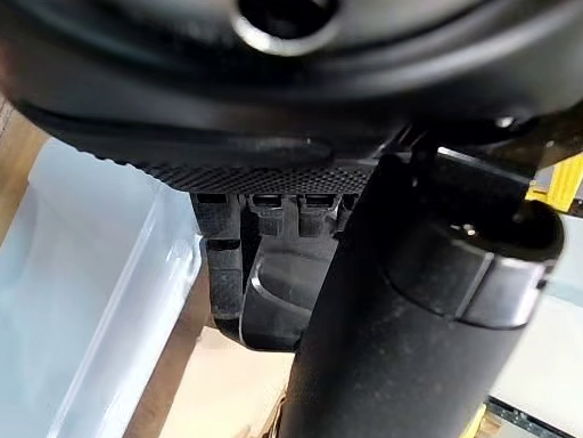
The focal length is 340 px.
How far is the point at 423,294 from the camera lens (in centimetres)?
5.9

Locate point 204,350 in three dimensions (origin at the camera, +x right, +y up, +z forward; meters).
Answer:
(-0.072, -0.110, 0.279)

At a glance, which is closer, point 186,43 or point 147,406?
point 186,43

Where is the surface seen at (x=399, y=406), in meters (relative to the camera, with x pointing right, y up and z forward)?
(0.022, -0.039, 0.067)

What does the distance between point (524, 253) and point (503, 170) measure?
0.56 inches

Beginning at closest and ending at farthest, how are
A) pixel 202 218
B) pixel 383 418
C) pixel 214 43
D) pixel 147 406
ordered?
pixel 214 43
pixel 383 418
pixel 202 218
pixel 147 406

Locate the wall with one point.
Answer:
(55, 343)

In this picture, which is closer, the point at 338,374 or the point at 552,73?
the point at 552,73

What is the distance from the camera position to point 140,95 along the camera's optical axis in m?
0.054

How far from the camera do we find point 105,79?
0.052 m

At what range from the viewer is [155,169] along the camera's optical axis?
0.273ft

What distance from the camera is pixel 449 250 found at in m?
0.056

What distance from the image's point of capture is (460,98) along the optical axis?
0.172 ft

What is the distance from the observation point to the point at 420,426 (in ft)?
0.223

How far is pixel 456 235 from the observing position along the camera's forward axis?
5.6 centimetres

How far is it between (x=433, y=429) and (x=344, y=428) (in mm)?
19

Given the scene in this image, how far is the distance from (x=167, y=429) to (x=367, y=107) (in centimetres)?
30.5

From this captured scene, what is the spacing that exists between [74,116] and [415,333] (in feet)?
0.226
